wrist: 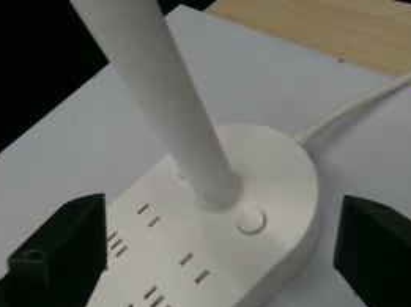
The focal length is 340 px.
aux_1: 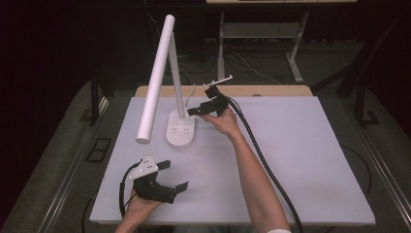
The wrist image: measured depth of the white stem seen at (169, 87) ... 12 cm
